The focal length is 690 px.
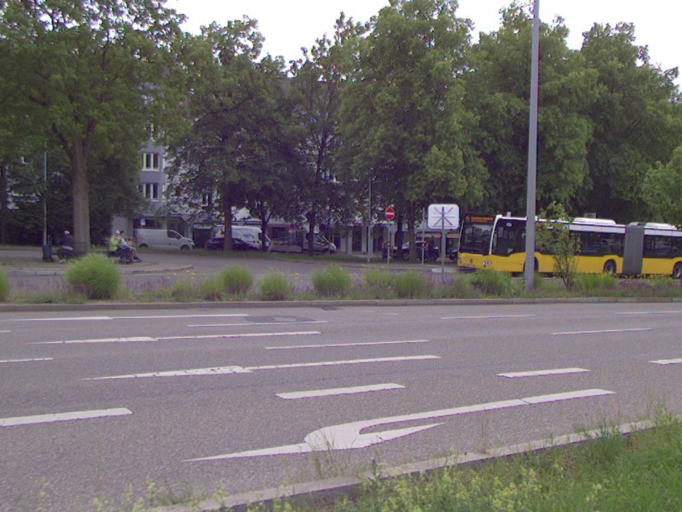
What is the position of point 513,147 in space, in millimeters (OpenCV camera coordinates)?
(9984, -6069, 40450)

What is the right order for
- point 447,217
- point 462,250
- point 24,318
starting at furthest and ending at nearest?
1. point 462,250
2. point 447,217
3. point 24,318

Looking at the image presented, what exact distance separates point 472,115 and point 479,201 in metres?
5.86

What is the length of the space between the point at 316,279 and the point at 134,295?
5.77m

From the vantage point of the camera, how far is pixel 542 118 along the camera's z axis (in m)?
38.6

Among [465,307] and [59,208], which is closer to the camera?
[465,307]

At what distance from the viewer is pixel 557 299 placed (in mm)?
21144

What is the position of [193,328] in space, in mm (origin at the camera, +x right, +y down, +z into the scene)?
(-2366, 1107, 10908)

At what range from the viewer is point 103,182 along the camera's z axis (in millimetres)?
46528

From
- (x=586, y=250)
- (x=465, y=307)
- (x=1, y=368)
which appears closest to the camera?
(x=1, y=368)

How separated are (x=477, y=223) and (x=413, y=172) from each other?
449 cm

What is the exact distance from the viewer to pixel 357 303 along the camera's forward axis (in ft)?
54.2

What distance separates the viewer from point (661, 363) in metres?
9.01

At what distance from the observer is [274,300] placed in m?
16.5

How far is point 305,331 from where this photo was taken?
11.0 m

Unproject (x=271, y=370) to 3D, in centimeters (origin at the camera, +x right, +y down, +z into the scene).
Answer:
(-77, 121, 756)

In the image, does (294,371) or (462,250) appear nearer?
(294,371)

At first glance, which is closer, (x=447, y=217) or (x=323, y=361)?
(x=323, y=361)

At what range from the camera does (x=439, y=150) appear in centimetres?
3506

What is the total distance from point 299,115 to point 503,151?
13686 mm

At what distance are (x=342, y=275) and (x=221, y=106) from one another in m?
26.0

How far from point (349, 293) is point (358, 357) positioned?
30.7ft

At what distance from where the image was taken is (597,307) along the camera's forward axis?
18.4 meters
